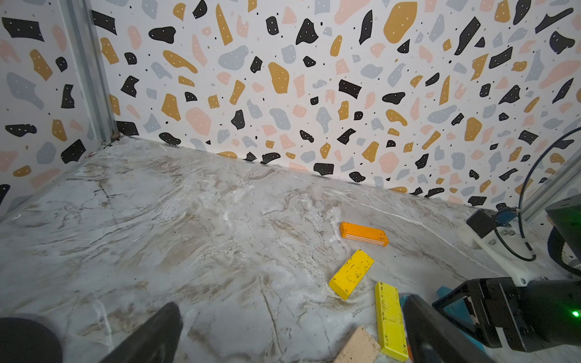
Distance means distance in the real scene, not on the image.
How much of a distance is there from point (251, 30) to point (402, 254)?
489 mm

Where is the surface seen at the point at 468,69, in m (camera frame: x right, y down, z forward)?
(0.382, -0.224, 0.483)

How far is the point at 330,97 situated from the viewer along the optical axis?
49.6 cm

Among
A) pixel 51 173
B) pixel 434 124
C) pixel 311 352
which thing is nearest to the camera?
pixel 311 352

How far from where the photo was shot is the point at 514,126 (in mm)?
554

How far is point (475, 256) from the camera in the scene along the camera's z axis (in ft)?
1.457

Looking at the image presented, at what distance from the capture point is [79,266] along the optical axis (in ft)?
0.786

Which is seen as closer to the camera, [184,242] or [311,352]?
[311,352]

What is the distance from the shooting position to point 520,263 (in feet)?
0.829

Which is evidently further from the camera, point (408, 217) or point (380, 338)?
point (408, 217)

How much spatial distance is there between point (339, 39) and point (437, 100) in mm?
268

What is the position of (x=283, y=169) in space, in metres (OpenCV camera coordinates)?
(-0.019, -0.027, 0.532)

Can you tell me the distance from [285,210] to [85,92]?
455 mm

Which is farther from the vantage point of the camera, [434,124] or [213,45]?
[434,124]

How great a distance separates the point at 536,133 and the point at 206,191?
0.806 meters

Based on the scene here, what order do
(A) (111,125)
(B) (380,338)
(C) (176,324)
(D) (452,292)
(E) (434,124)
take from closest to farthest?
(C) (176,324), (B) (380,338), (D) (452,292), (A) (111,125), (E) (434,124)

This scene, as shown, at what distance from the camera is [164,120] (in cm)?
49.4

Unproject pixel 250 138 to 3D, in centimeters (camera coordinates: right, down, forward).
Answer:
(-9.9, -9.8, 53.1)

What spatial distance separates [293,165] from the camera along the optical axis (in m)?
0.577

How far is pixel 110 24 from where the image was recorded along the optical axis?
39.6 centimetres

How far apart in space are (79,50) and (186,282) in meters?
0.444

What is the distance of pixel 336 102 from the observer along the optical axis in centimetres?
50.2

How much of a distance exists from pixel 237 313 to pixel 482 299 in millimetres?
279
